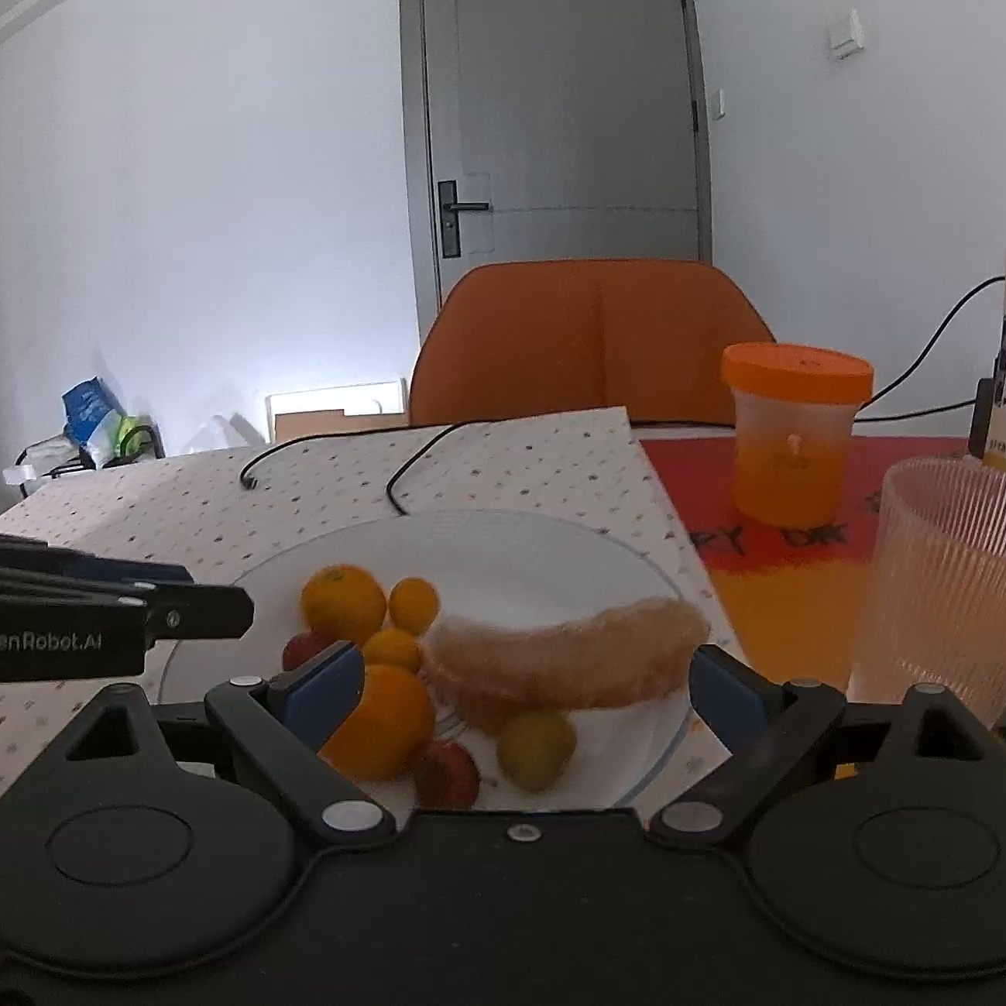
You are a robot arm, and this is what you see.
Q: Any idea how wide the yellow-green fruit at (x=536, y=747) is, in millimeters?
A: 26mm
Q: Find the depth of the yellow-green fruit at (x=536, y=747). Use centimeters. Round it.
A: 17cm
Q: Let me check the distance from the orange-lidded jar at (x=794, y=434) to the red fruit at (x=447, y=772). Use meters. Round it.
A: 0.27m
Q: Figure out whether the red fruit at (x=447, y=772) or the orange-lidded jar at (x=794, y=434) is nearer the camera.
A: the red fruit
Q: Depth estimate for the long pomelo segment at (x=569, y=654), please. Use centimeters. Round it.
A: 17cm
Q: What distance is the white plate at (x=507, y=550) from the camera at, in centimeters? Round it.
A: 28cm
